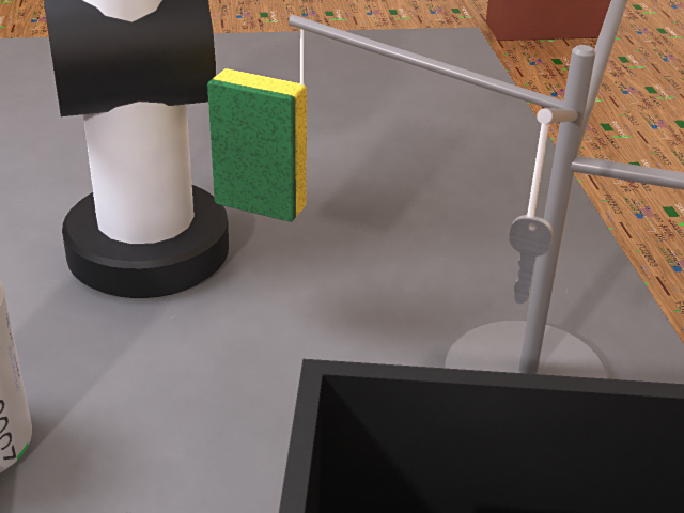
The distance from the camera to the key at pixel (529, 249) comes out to 51.5 cm.
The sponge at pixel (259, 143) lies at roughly 65.7 cm from the camera.
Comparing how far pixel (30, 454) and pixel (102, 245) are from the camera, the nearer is pixel (30, 454).
